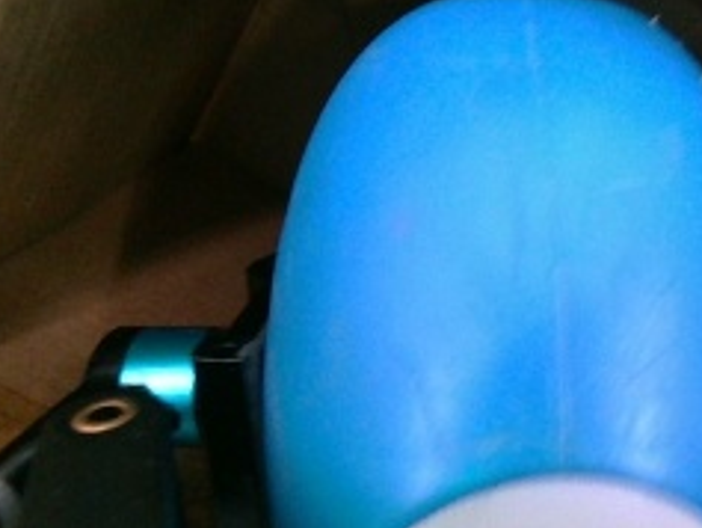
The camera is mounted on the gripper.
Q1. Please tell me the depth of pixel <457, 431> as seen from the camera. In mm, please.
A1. about 61 mm

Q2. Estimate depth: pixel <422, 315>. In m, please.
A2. about 0.065 m

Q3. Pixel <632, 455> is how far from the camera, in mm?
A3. about 59 mm

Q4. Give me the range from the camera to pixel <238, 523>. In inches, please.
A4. about 3.4 in

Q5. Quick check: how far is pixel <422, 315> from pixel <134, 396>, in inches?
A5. about 1.4 in

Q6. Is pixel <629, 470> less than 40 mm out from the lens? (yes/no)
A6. no

